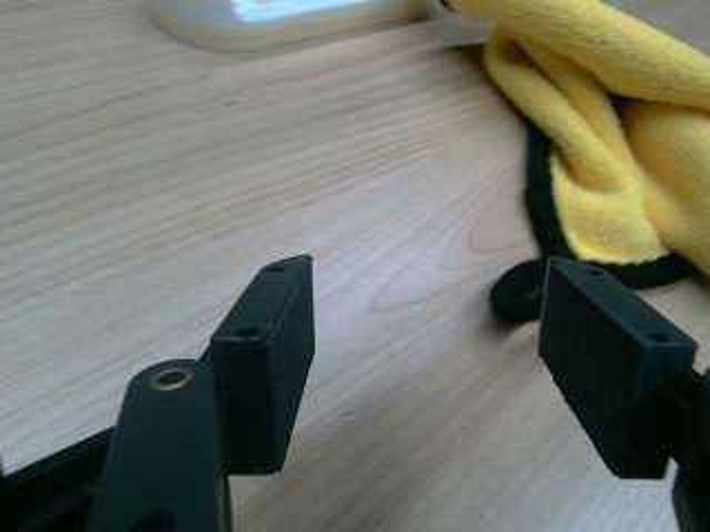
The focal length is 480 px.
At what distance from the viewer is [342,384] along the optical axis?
0.131 meters

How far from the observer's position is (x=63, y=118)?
0.576 feet

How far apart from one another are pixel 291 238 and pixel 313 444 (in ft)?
0.219

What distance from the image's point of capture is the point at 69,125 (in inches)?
6.85

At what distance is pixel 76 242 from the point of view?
14.5 cm

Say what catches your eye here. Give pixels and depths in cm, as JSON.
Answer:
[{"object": "cloth", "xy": [677, 142], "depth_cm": 18.3}]

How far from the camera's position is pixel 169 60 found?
0.207m

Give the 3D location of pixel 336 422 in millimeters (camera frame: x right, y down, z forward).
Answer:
(-5, 40, 124)

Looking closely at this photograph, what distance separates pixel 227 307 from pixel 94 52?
0.137m

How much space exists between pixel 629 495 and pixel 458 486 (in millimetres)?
48

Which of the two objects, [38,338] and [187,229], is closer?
[38,338]

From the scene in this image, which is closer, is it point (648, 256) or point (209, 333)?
point (209, 333)

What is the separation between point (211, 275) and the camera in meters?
0.145

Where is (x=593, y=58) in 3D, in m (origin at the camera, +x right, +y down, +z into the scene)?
(0.101, -0.088, 0.198)

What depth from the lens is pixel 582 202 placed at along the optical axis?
18.7cm

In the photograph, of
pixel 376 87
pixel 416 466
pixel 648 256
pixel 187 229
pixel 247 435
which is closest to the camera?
pixel 247 435

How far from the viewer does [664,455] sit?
0.228 ft

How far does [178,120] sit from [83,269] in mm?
72
